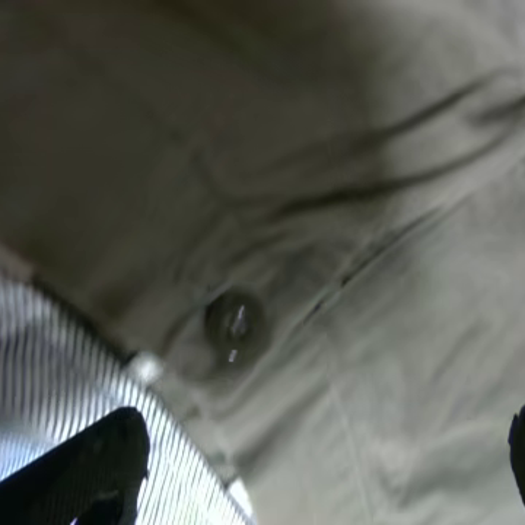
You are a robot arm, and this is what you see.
The real width of the button at column 234, row 321 is roughly 0.6 inches.
From the viewpoint of this photo, the button at column 234, row 321 is 5.0 inches away.
